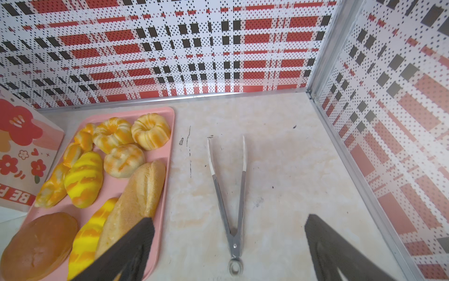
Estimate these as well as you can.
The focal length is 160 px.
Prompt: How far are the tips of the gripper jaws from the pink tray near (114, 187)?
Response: 348 millimeters.

